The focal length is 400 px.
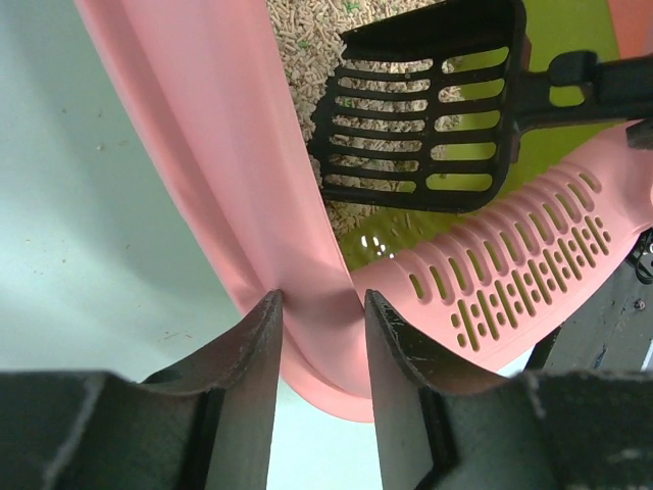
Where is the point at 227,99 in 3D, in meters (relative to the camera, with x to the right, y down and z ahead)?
(-0.029, -0.042, 0.111)

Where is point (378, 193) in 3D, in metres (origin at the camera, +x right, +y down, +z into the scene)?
(0.027, -0.030, 0.223)

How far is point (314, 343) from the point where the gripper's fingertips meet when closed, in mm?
19

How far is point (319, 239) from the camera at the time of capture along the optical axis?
13.3 centimetres

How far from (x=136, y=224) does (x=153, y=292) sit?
0.038 metres

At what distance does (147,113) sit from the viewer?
0.453 feet

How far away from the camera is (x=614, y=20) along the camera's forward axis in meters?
0.233

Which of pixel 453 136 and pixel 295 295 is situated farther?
pixel 453 136

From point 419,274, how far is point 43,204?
188 millimetres

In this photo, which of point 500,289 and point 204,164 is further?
point 500,289

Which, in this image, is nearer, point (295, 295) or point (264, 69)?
point (264, 69)

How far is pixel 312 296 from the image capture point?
0.141 metres

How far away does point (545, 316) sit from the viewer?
207mm

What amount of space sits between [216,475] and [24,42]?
0.743 feet

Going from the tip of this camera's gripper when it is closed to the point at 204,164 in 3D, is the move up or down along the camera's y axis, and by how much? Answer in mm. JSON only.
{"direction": "up", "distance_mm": 46}

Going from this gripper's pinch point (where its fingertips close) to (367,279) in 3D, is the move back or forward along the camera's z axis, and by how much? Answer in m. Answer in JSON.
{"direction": "forward", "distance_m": 0.029}

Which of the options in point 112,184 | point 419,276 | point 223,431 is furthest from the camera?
point 112,184

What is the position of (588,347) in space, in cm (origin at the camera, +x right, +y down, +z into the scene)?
(23.3, 9.0, 35.6)

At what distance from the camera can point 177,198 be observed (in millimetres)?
145

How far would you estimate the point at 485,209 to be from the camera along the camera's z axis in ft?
0.717

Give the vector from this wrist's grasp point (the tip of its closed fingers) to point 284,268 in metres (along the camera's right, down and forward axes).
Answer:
(-0.014, -0.010, -0.012)

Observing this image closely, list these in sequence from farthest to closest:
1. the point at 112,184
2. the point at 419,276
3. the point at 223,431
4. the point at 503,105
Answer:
the point at 112,184 > the point at 419,276 > the point at 503,105 > the point at 223,431

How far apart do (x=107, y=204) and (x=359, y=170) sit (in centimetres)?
13.7

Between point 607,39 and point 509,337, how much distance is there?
191 mm

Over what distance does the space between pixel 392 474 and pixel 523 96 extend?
146 millimetres

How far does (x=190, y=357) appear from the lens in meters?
0.088

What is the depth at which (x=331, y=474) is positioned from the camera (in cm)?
26.3
